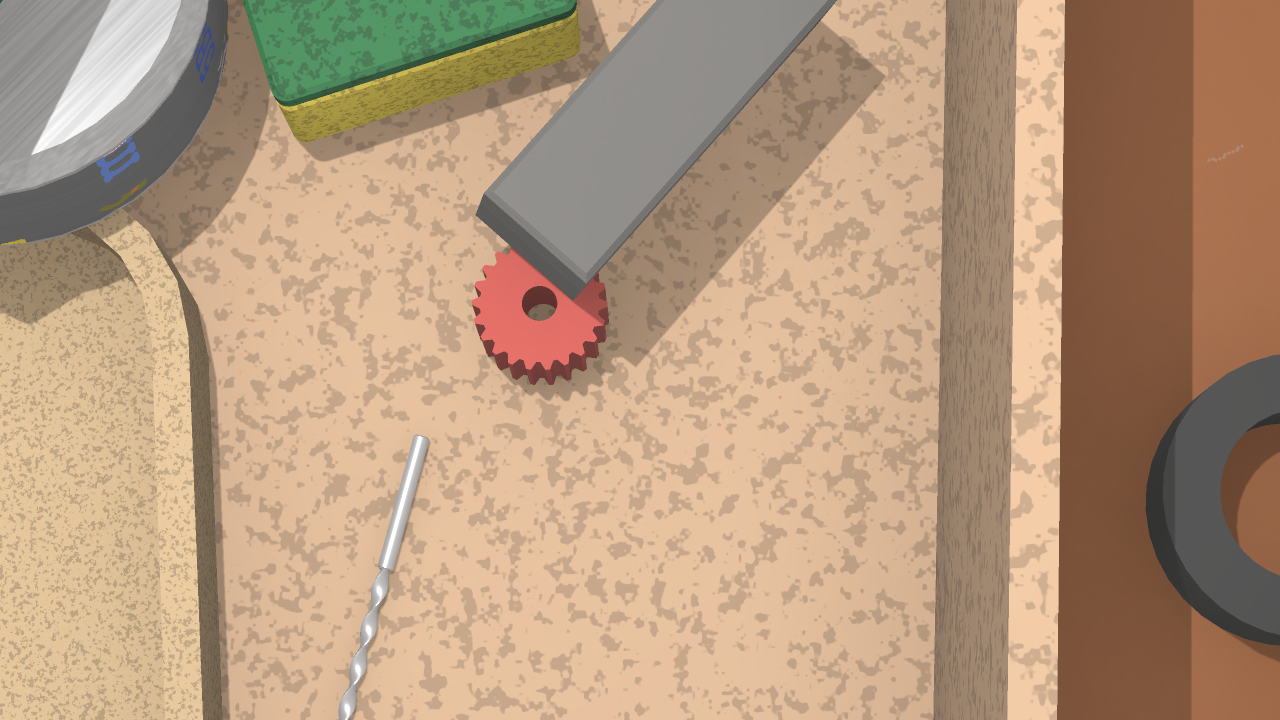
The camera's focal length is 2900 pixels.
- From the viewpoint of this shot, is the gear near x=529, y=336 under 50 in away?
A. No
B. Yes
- B
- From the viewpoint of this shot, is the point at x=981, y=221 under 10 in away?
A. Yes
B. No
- B
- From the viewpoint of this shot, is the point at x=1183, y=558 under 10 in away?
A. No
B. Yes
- A
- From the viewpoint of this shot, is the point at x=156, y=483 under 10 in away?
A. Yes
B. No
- B
